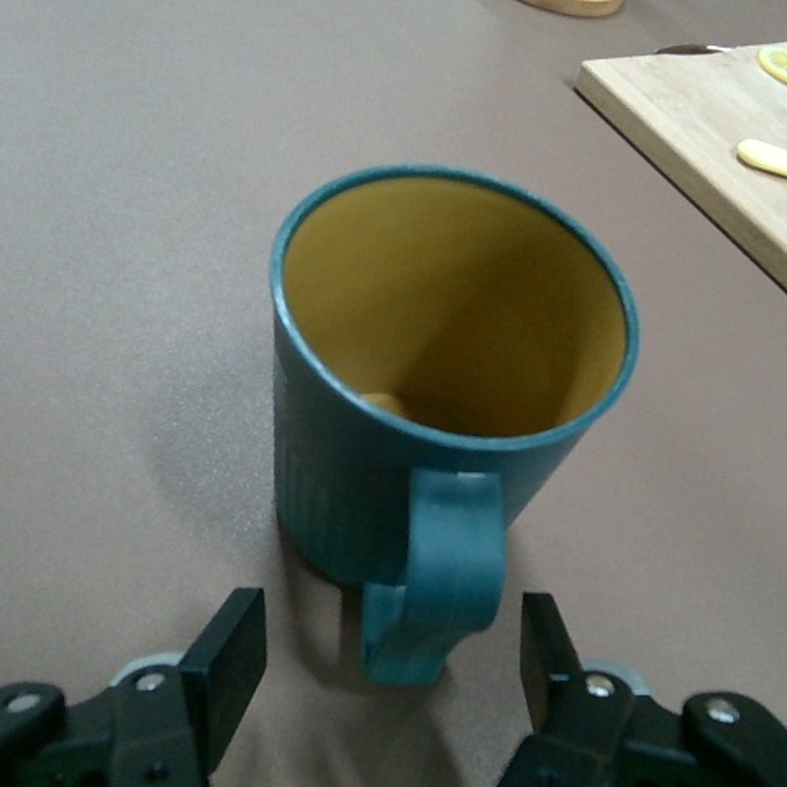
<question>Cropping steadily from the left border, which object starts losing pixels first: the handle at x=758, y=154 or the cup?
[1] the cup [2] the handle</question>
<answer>[1]</answer>
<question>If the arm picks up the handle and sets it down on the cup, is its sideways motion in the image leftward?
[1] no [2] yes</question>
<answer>[2]</answer>
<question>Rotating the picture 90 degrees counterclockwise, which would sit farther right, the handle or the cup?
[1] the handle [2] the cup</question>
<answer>[2]</answer>
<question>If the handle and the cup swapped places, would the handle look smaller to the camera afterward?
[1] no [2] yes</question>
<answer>[1]</answer>
